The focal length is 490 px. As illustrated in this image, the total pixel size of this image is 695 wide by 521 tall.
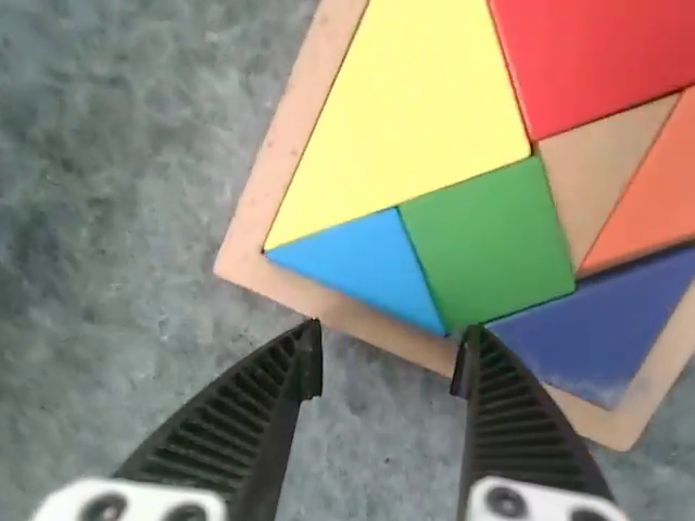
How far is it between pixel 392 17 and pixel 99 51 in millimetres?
73

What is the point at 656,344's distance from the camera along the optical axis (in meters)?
0.127

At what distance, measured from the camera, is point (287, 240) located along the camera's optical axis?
4.89 inches

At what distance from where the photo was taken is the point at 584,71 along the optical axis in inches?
4.51

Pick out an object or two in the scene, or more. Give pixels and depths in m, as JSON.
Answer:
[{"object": "green square", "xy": [489, 240], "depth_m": 0.122}, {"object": "light blue triangle", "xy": [364, 266], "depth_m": 0.124}, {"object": "yellow triangle", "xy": [418, 121], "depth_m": 0.118}]

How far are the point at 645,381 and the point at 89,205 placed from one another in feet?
0.502

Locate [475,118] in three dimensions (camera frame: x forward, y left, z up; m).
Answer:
(0.117, -0.032, 0.032)

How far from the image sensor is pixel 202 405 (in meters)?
0.093

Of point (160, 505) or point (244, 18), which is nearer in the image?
point (160, 505)

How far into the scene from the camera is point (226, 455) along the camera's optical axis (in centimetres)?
8.3

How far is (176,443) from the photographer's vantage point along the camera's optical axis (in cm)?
8.6

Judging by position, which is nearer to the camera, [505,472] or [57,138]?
[505,472]

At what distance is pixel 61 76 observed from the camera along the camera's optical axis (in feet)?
0.409

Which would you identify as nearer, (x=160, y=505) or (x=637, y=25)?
(x=160, y=505)

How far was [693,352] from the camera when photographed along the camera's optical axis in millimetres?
136

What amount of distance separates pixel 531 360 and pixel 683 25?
3.42 inches

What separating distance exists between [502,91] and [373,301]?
0.194 ft

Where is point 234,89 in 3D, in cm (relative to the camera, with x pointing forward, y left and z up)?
(12.5, 2.7, 4.2)
